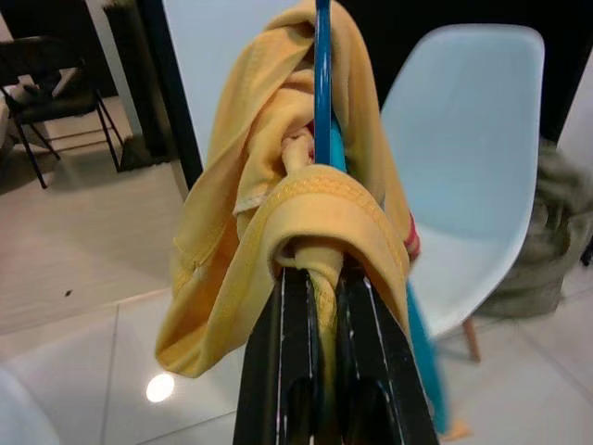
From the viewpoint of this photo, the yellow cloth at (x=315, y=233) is 8.1 centimetres away.
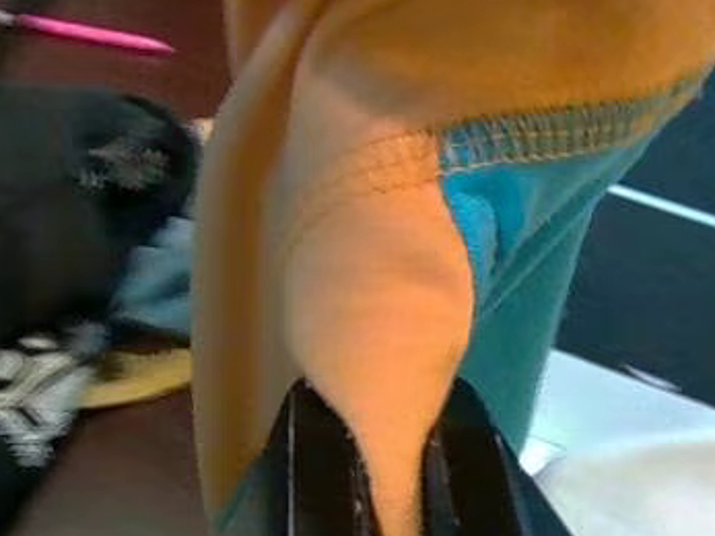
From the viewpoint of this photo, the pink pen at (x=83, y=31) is 61.1 centimetres away.
